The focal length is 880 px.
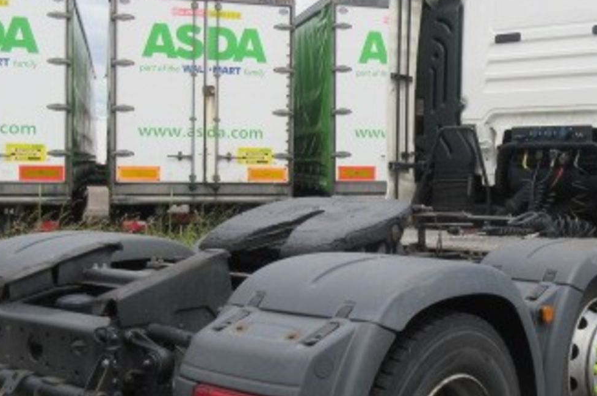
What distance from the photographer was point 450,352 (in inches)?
110

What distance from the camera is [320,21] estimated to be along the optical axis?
13.2 metres

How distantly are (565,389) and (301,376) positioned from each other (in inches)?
66.5

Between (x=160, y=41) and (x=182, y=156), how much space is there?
59.7 inches

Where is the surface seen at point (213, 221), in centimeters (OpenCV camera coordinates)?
(-111, 31, 1181)

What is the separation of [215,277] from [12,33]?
29.4ft

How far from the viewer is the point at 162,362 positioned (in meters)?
2.75

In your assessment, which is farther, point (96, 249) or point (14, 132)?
point (14, 132)

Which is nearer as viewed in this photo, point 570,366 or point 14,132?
point 570,366

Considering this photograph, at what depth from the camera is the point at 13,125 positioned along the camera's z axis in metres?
11.4

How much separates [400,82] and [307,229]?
8.81 ft

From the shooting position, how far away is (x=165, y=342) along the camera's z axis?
114 inches

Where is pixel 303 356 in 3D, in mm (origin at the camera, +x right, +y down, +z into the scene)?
(14, 426, 2375)

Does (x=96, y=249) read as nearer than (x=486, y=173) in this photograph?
Yes

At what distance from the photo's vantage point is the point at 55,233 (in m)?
4.25

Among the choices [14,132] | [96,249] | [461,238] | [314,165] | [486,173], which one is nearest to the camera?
[96,249]

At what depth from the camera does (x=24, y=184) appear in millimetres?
11572

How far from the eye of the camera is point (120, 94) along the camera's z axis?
11594 mm

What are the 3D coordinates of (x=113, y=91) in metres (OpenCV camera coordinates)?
(-2.35, -1.37, 11.57)

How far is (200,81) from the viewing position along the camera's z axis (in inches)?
467

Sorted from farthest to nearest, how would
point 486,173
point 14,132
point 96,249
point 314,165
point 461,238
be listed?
1. point 314,165
2. point 14,132
3. point 486,173
4. point 461,238
5. point 96,249

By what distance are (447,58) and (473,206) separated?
108cm

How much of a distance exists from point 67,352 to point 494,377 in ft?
4.62
